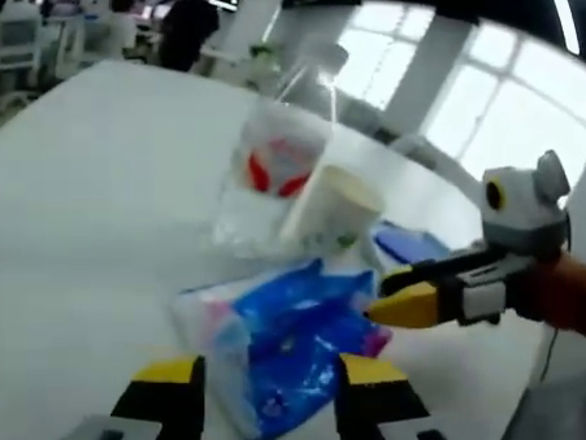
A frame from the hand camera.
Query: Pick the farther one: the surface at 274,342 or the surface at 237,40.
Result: the surface at 237,40
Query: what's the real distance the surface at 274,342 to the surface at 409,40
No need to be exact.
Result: roughly 4024 millimeters
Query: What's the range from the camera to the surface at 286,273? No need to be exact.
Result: roughly 213 millimeters
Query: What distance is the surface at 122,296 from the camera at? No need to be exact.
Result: roughly 140 millimeters
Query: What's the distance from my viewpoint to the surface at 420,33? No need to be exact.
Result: roughly 2724 millimeters
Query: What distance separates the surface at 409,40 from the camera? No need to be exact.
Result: roughly 2875 millimeters
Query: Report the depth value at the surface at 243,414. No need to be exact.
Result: roughly 111 millimeters
